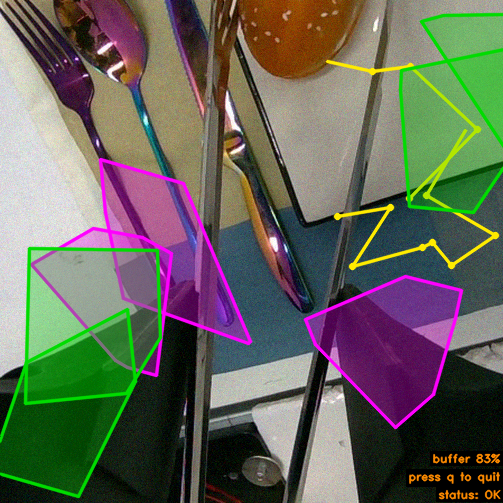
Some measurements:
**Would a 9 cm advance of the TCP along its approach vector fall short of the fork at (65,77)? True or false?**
True.

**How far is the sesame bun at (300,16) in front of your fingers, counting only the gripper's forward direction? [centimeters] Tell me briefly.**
Looks like 9.1 cm.

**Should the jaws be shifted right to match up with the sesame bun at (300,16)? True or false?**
True.

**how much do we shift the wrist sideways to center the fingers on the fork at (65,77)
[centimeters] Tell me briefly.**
That's 11.9 cm left.

